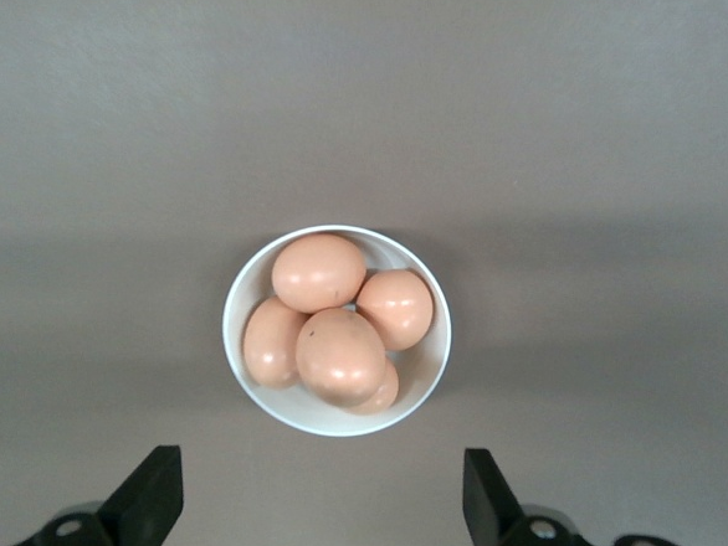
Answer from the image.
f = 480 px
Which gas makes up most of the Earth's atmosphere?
Nitrogen
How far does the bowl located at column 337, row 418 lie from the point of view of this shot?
I'd estimate 10.6 inches.
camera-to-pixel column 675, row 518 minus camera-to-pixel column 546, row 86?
It's 2.9 inches deeper.
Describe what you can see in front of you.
A round white bowl holding several brown eggs sits on a plain greyish surface. Two dark gripper fingers reach in from the bottom corners of the view, and nothing else is on the surface.
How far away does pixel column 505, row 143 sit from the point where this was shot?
Around 10.5 inches.
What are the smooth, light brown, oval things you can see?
Eggs
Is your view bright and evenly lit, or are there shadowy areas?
There are soft shadowy areas
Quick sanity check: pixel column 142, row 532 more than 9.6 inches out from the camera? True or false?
False
